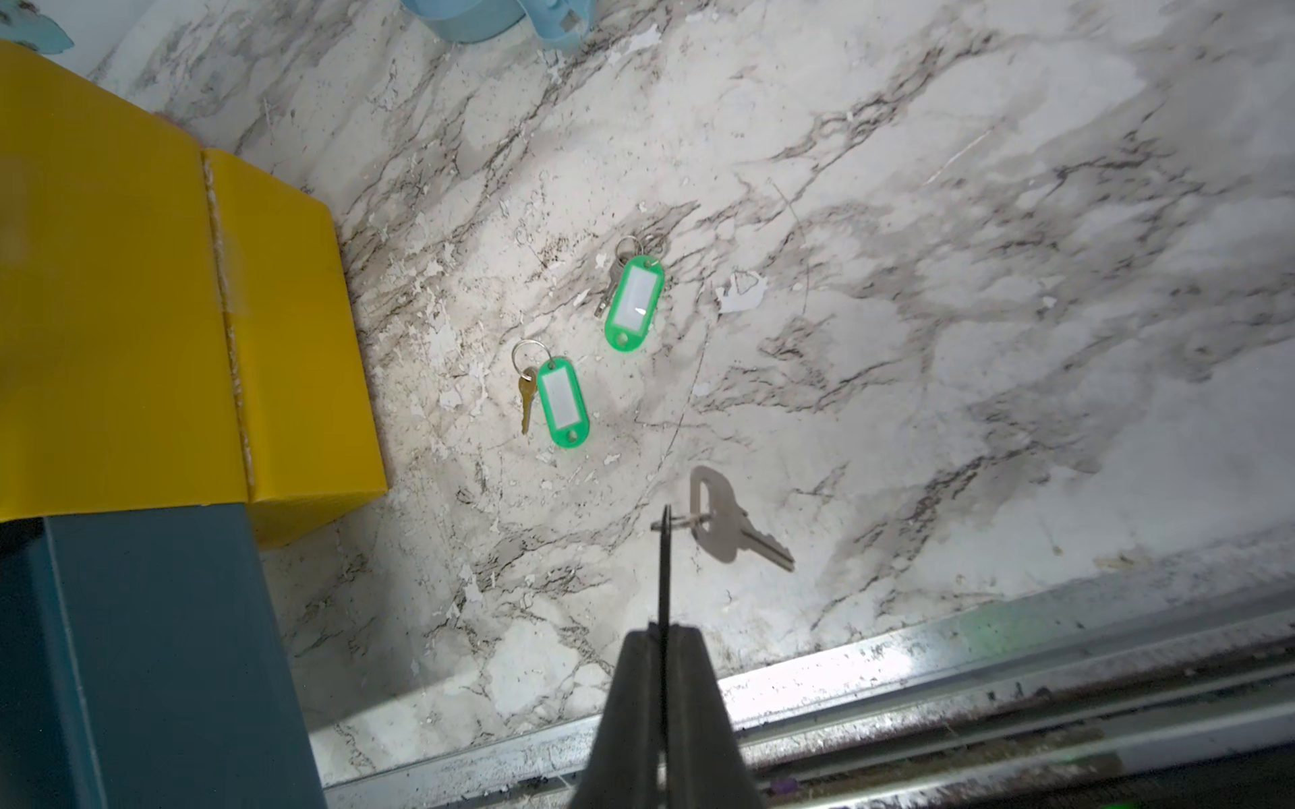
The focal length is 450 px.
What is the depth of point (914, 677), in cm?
18.7
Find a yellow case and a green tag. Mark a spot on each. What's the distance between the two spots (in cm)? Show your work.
Yellow case: pixel (312, 459), depth: about 24.1 cm
Green tag: pixel (560, 385), depth: about 24.9 cm
Difference in the image plane: about 13.6 cm
Depth difference = 24.9 - 24.1 = 0.8 cm
Straight-line distance = sqrt(difference in the image plane^2 + depth difference^2) = sqrt(13.6^2 + 0.8^2) = 13.6 cm
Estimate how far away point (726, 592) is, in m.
0.21
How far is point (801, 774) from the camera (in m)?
0.20
